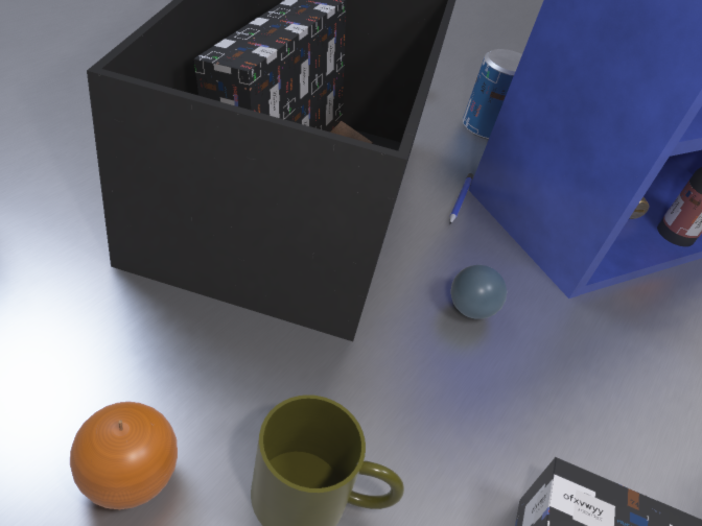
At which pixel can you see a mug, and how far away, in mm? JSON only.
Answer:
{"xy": [313, 459], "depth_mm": 519}

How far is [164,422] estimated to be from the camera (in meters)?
0.46

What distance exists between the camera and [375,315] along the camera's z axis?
25.64 inches

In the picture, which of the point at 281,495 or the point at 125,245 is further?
the point at 125,245

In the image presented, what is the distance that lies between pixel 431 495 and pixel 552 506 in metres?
0.10

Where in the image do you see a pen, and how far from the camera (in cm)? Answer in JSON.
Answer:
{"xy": [461, 197], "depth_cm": 81.1}

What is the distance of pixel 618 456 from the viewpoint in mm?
584

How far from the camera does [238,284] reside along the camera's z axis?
1.982 feet

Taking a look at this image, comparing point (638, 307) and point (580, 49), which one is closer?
point (580, 49)

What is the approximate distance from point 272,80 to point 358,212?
0.20m

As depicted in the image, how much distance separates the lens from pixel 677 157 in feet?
3.13

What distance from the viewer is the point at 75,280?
611 millimetres

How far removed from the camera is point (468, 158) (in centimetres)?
89.7

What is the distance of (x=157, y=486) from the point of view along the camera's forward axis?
44.2cm

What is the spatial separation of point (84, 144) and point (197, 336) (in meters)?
0.34

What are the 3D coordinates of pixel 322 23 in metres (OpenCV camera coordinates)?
(-0.032, -0.264, 0.688)

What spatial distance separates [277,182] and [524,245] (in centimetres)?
37.5

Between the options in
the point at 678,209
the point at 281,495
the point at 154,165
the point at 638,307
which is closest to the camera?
the point at 281,495

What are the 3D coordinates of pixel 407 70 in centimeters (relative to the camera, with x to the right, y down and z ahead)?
(7.3, -25.0, 81.7)
